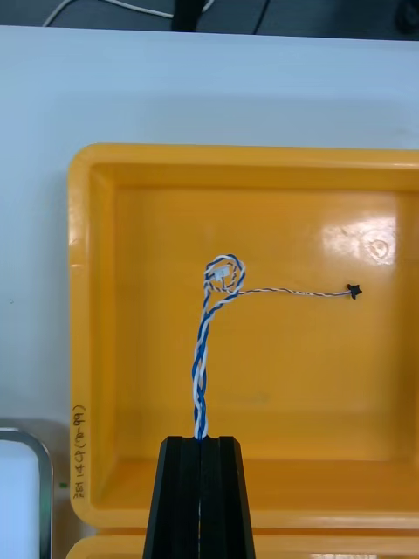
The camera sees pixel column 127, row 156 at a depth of 26 cm.
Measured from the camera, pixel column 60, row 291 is 33 cm away.
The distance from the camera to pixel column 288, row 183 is 32 cm.
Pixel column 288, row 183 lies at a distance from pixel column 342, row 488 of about 28 cm.
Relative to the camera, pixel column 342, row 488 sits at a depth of 31 cm.
